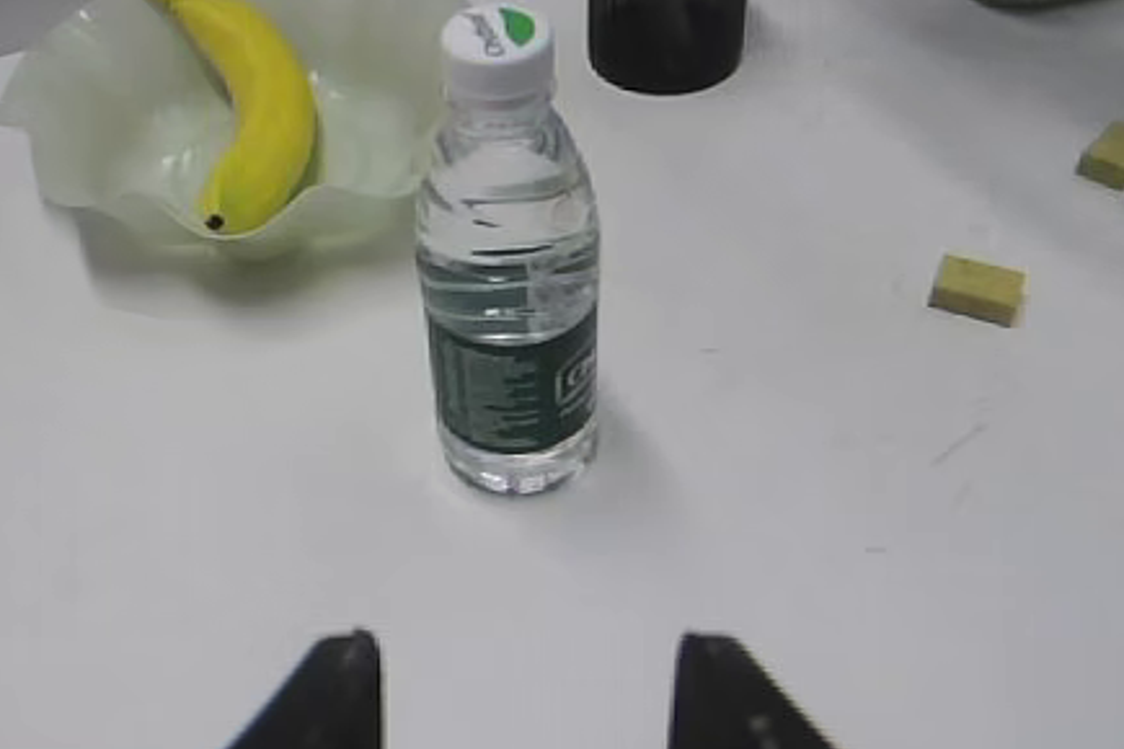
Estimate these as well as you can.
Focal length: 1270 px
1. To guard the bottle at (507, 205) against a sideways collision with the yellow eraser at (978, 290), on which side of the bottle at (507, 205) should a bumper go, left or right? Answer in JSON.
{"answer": "right"}
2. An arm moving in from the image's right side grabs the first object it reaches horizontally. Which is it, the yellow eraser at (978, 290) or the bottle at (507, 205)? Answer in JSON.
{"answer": "the yellow eraser"}
